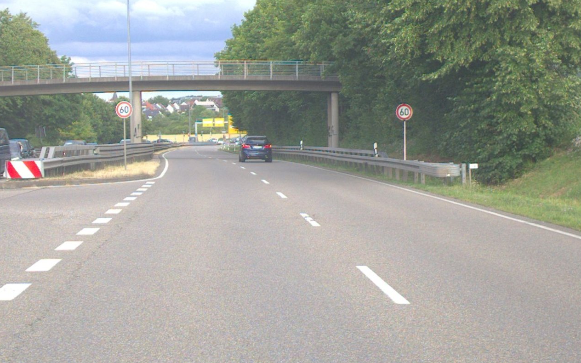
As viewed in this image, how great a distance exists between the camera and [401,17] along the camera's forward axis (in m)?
49.5

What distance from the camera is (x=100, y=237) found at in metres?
22.7

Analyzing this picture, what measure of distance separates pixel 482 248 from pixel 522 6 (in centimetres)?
2701

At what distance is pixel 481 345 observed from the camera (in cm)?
1152

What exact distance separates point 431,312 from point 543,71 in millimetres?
34609

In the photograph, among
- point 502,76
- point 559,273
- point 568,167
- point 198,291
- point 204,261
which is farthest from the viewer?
point 502,76

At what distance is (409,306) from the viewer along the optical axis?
553 inches

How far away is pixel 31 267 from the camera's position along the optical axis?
17.7m

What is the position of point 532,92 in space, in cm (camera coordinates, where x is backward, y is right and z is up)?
(-4800, 733, 268)

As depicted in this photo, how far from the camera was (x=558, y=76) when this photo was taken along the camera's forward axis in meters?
47.4

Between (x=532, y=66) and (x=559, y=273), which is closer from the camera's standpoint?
(x=559, y=273)

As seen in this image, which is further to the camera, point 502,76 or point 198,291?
point 502,76

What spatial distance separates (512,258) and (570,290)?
12.5ft

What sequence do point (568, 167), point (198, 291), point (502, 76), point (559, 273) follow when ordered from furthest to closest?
point (502, 76), point (568, 167), point (559, 273), point (198, 291)

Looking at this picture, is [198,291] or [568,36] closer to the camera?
[198,291]

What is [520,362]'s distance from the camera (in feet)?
34.9

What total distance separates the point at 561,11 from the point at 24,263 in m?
32.9

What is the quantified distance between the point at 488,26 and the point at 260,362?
3865cm

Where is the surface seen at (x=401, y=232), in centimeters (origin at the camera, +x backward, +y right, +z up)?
(-2446, 172, -78)

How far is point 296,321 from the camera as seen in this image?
12815 mm

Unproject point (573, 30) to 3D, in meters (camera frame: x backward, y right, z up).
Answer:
(-48.42, 8.65, 4.58)

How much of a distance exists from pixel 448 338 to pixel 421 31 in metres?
37.1

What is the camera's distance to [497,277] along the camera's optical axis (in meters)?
16.9
